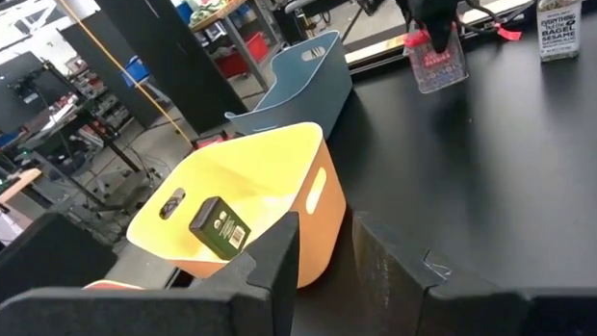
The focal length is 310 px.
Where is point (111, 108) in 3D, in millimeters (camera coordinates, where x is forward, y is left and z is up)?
(4860, 2939, 936)

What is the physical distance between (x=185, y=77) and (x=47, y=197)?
5.730 feet

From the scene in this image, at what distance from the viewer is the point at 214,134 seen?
347.2cm

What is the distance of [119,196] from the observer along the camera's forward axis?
10.671 feet

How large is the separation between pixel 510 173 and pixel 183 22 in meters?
2.829

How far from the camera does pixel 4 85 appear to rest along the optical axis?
2543 mm

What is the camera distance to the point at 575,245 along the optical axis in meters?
0.263

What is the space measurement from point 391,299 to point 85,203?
13.036 feet

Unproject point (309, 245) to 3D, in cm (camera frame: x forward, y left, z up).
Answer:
(33.0, -1.2, -8.2)

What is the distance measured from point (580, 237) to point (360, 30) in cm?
340.1

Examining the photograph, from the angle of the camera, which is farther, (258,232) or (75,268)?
(75,268)

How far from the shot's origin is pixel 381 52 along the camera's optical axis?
2.367 feet

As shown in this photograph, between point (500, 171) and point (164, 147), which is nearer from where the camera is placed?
point (500, 171)

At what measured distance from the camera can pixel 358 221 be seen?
0.097 m

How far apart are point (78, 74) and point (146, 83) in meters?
1.727

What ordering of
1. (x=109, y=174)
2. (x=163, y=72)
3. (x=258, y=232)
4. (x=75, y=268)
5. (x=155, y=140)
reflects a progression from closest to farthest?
1. (x=258, y=232)
2. (x=75, y=268)
3. (x=163, y=72)
4. (x=109, y=174)
5. (x=155, y=140)

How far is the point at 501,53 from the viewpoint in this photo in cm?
51.4

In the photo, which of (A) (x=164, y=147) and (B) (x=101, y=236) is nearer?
(B) (x=101, y=236)

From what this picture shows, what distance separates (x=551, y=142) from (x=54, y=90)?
3.487 meters

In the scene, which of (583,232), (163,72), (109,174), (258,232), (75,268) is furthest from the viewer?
(109,174)

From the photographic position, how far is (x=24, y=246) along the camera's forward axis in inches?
79.71

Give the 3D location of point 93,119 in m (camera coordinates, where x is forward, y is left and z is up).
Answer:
(3.230, 2.137, 0.502)

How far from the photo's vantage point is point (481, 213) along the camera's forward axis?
12.79 inches
